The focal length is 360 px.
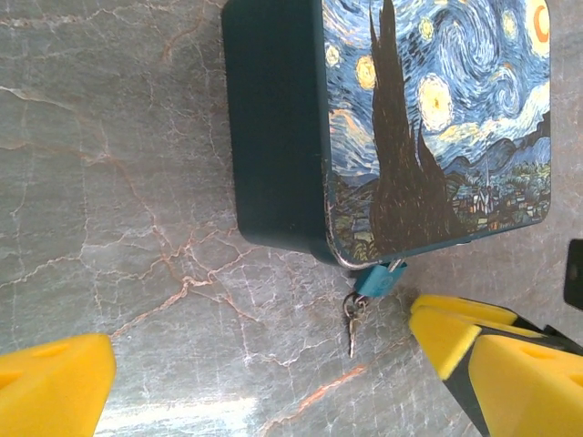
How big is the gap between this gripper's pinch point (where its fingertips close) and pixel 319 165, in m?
0.058

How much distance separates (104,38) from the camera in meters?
0.146

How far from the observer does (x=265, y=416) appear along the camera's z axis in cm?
19.3

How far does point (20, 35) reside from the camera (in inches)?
5.15

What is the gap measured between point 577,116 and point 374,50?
437 millimetres

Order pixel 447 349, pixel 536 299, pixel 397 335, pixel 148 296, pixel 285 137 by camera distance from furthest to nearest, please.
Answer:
pixel 536 299
pixel 397 335
pixel 447 349
pixel 148 296
pixel 285 137

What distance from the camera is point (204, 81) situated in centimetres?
17.0

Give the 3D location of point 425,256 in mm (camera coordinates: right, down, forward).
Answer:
(104, 28, 267)

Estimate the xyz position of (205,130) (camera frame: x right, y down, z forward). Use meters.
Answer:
(-0.039, -0.042, 0.171)

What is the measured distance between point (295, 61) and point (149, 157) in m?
0.077

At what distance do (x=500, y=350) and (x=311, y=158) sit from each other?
75mm

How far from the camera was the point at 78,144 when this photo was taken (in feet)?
0.465

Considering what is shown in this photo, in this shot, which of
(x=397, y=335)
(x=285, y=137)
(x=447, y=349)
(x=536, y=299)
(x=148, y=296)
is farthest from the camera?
(x=536, y=299)

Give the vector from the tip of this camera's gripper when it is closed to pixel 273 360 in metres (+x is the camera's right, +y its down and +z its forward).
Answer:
(-0.008, 0.043, 0.101)

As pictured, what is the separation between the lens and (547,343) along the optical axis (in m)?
0.179

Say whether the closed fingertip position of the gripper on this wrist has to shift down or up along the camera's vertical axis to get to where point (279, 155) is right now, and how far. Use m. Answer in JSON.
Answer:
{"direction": "up", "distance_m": 0.059}

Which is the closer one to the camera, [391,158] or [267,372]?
[391,158]

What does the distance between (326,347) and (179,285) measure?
10.0 cm

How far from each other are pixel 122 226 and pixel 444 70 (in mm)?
150

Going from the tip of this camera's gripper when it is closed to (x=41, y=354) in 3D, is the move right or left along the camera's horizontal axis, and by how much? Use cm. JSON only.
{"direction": "left", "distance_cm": 5.5}

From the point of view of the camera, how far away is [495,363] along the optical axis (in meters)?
0.084

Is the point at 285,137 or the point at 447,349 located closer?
the point at 285,137

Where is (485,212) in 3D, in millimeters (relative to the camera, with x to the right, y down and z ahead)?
(95, -3, 170)

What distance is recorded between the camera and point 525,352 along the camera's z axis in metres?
0.079

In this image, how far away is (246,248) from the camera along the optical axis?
18.4 centimetres

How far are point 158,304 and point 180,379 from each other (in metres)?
0.038

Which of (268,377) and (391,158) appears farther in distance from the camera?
(268,377)
